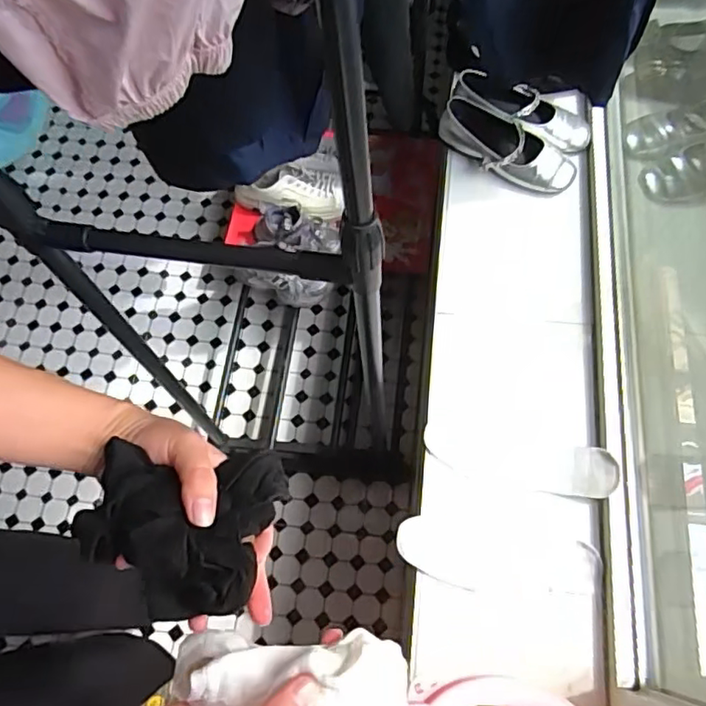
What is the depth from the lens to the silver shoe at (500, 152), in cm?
93.2
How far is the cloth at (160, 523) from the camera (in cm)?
35.7
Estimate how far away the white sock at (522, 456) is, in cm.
75.9
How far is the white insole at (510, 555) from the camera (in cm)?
72.1
